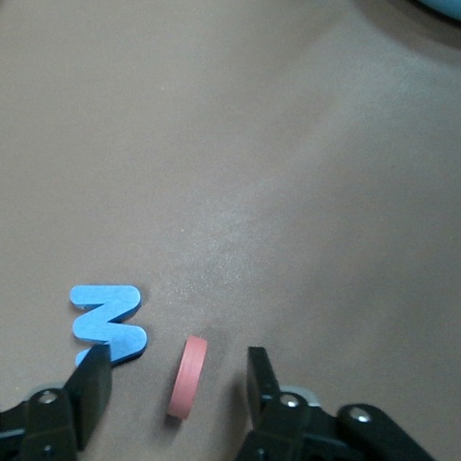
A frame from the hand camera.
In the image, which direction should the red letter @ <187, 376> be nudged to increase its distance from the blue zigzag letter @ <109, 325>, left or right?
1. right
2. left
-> 1
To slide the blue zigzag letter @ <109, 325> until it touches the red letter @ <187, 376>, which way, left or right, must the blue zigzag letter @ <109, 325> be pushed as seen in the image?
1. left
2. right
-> 2
